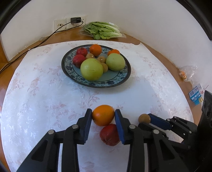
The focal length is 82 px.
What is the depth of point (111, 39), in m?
0.363
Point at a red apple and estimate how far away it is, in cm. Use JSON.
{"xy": [110, 135], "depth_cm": 9.5}
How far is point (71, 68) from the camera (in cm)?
17.7
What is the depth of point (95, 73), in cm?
14.2
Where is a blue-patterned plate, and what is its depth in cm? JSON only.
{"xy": [74, 74], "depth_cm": 16.6}
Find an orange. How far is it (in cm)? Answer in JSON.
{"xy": [103, 114], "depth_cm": 10.8}
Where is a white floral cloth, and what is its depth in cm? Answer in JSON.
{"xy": [39, 92], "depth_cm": 13.4}
